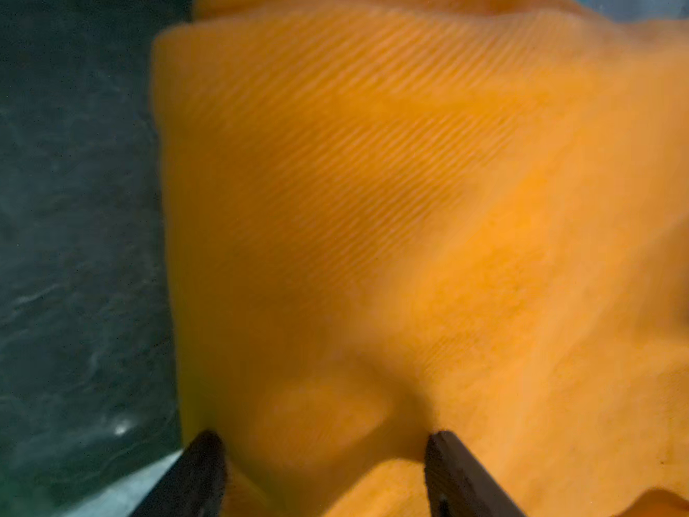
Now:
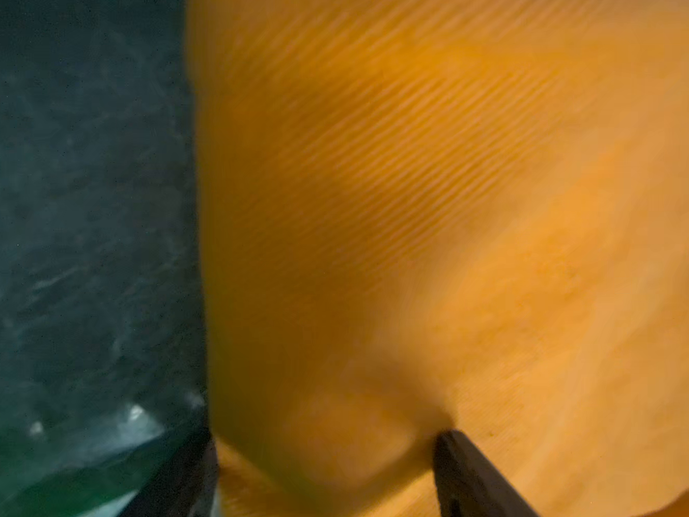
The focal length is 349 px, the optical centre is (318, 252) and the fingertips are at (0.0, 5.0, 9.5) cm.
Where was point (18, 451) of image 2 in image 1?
out of view
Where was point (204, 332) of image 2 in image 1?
[173, 348]
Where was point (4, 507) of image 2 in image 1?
out of view
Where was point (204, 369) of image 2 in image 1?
[174, 383]
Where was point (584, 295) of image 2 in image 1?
[530, 307]
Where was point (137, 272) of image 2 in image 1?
[115, 288]
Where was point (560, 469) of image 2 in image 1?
[521, 475]
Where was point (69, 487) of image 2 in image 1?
[39, 503]
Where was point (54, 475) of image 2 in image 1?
[27, 491]
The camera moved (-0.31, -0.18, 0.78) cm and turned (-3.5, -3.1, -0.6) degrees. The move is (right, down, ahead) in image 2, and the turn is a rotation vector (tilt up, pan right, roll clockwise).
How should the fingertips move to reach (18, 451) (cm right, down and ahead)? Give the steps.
Match in image 1: out of view, so can't triangulate
Depth: about 7.7 cm
Right of the camera: about -6.6 cm
Down from the camera: about 4.1 cm
Offset = (right, down, depth) - fingertips = (-6.6, 4.1, 7.7) - (0.0, 5.0, 9.5) = (-6.6, -0.9, -1.8) cm
Would closing now pinch that exact spot? no
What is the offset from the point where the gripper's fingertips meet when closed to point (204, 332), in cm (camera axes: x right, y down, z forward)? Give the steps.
Match in image 1: (173, 348)
Lens distortion: small, but non-square pixels can throw off triangulation
Depth: about 8.8 cm
Right of the camera = (x - centre x) * depth / focal length = (204 - 318) * 8.8 / 349 = -2.9 cm
Down from the camera = (y - centre y) * depth / focal length = (332 - 252) * 8.8 / 349 = 2.0 cm
Offset = (right, down, depth) - fingertips = (-2.9, 2.0, 8.8) - (0.0, 5.0, 9.5) = (-2.9, -3.0, -0.7) cm
Would closing now pinch that exact spot? no
